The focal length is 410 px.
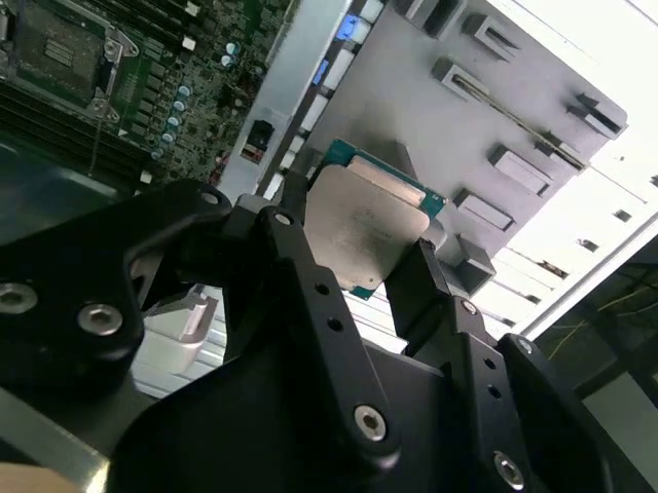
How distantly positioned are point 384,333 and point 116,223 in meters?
0.42

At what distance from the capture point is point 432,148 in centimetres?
34.6

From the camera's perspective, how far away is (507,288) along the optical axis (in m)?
0.43

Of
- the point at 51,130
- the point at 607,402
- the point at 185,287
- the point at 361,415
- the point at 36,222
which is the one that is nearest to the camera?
the point at 361,415

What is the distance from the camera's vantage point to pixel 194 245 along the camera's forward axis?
0.10 meters

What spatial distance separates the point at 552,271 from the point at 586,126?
15.6cm

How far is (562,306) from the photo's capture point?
445 mm

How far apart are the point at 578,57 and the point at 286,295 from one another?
0.34m

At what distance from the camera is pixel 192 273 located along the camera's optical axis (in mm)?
101

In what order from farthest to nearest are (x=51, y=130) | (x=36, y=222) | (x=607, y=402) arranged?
1. (x=607, y=402)
2. (x=51, y=130)
3. (x=36, y=222)

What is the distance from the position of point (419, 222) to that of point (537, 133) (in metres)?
0.26

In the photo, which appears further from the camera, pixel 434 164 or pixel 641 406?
pixel 641 406

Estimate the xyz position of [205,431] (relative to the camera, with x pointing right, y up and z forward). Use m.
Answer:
(-0.017, -0.027, 0.058)

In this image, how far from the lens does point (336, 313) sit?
8.0 cm

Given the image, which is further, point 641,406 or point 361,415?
point 641,406

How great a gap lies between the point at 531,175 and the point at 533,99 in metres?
0.06

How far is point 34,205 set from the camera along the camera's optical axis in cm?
30.2

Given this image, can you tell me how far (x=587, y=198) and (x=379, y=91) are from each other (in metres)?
0.22

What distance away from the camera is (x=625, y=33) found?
0.994 feet

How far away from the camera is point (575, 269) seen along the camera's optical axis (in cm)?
42.0

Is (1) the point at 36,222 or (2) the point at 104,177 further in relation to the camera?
(2) the point at 104,177

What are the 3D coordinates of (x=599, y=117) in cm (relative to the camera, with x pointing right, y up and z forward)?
(21.1, 9.9, 31.2)

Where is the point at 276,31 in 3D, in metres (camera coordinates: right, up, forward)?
(-0.037, 0.153, 0.290)
